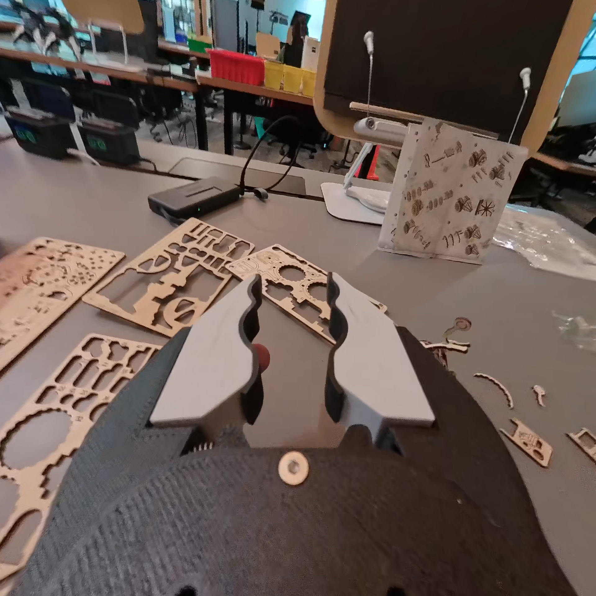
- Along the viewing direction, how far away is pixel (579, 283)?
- Around 401 mm.
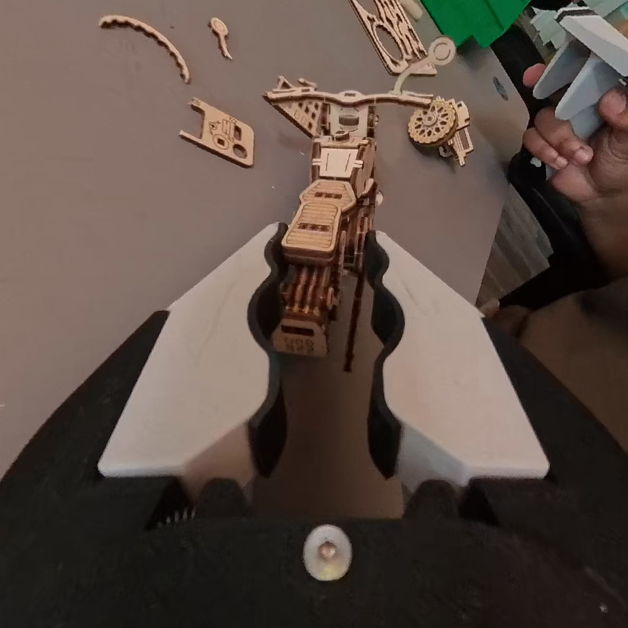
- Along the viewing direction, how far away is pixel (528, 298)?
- Around 467 mm.
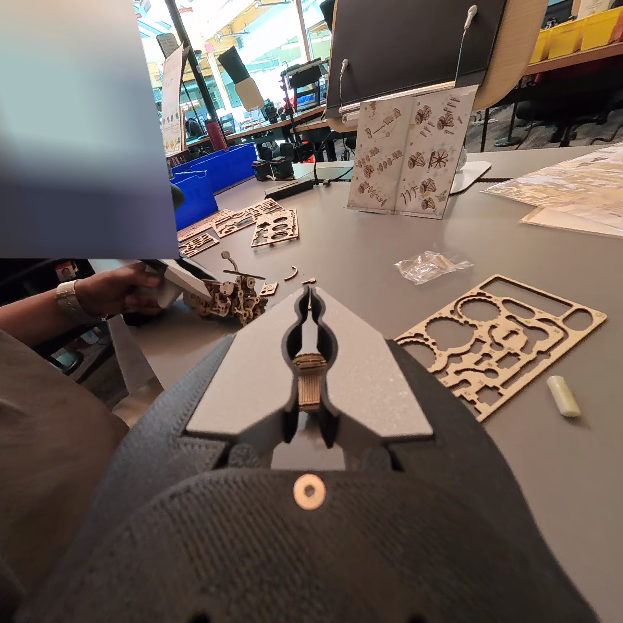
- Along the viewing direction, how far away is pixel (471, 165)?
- Around 531 mm.
